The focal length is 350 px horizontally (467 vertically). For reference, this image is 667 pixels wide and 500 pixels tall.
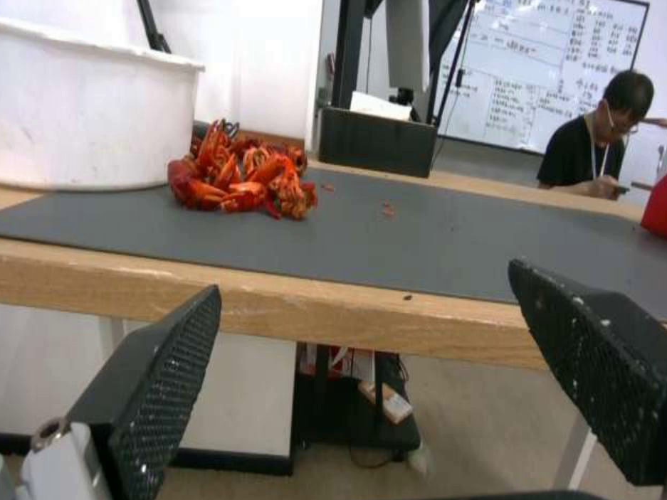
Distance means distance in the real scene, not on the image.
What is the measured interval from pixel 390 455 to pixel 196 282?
3.779ft

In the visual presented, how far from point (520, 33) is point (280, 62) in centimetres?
245.8

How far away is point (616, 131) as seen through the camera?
5.797 ft

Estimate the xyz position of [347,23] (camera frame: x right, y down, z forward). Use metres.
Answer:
(0.038, -0.446, 0.904)

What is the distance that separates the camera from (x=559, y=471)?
1.030 m

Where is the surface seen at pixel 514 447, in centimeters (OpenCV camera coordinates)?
(69.2, 56.6, 130.5)

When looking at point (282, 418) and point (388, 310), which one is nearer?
point (388, 310)

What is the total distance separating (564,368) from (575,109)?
320.7cm

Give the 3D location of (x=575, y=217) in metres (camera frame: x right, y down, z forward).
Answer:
(0.392, -0.039, 0.554)

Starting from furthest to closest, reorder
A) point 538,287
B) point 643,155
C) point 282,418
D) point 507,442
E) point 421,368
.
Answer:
point 643,155 > point 421,368 > point 507,442 > point 282,418 > point 538,287

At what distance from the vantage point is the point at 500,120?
2.652 metres

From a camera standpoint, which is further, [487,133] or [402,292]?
[487,133]

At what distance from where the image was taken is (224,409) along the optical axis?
1.003 m

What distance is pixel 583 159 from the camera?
73.47 inches

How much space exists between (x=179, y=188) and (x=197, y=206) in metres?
0.017

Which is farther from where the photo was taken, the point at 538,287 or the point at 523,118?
the point at 523,118

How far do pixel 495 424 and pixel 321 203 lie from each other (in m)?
1.339

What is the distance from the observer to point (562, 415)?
150.9 cm

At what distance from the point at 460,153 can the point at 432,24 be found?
69.30 inches

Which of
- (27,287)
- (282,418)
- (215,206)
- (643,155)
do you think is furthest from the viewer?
(643,155)

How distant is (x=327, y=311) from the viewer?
0.628 ft

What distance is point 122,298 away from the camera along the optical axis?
0.182 meters

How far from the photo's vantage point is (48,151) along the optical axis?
255 mm
